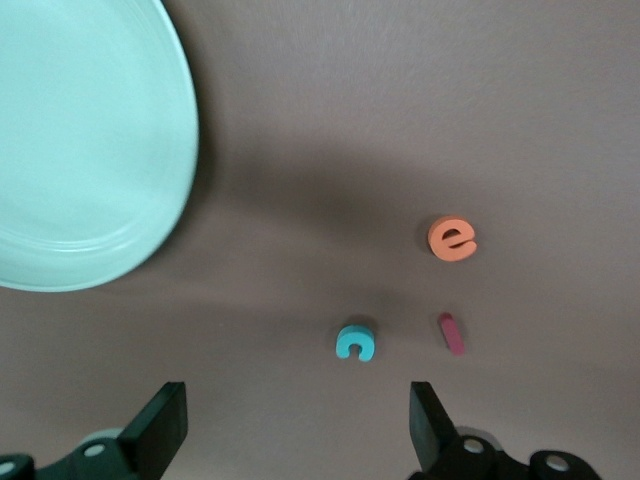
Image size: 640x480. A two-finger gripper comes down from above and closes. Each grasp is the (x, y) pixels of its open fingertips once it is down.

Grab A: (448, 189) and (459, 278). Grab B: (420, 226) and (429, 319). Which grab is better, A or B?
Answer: A

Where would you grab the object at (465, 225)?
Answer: [[416, 260], [485, 211]]

